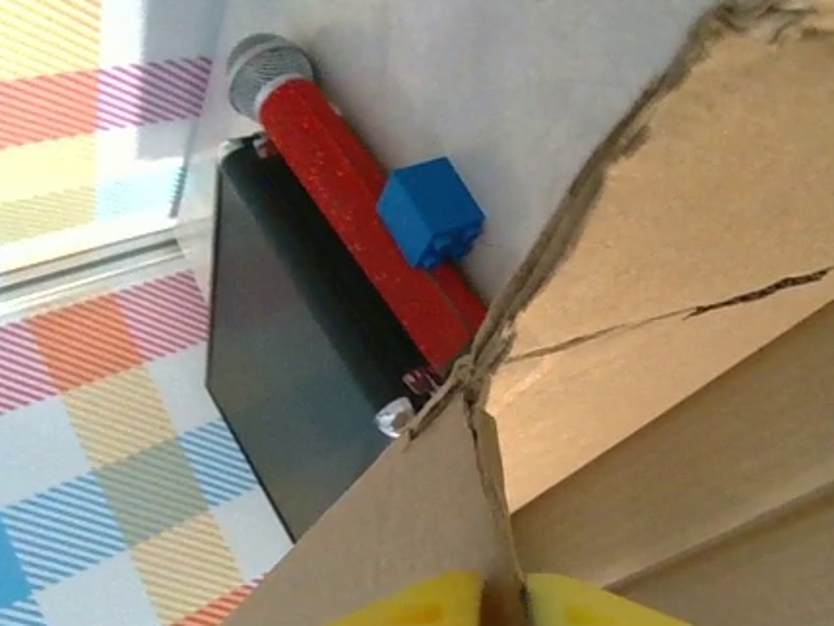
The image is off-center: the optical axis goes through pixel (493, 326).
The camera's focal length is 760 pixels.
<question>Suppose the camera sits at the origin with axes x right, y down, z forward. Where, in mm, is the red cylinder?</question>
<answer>-70, -57, 393</answer>
